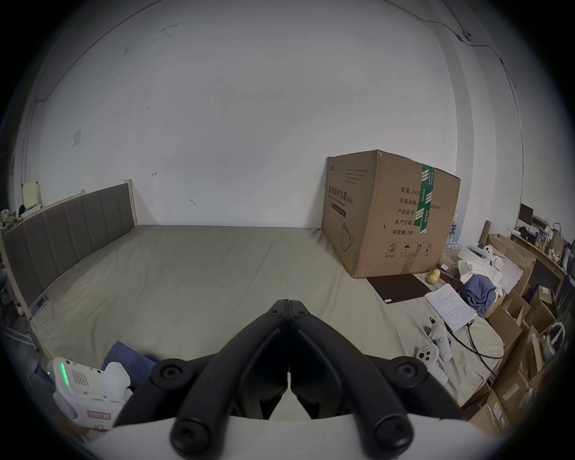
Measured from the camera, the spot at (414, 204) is 53.7 cm away.
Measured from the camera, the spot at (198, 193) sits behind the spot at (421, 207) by 52.2 cm.
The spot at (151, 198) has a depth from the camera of 103.5 cm.
